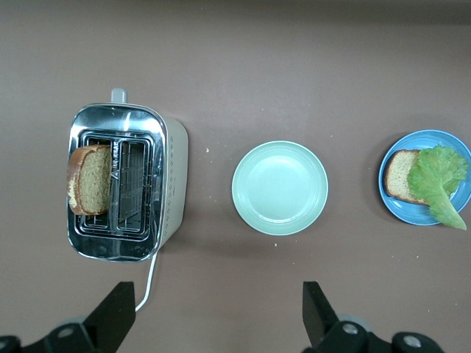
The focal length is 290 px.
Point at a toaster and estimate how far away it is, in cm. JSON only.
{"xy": [148, 141], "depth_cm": 42.8}
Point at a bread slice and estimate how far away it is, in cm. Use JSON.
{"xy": [89, 170], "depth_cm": 41.1}
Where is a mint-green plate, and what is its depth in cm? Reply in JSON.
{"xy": [280, 184], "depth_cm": 60.6}
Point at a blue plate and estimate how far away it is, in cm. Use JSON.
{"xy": [413, 213], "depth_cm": 60.0}
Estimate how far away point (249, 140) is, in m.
0.61
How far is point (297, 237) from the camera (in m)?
0.62
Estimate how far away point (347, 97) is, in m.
0.59
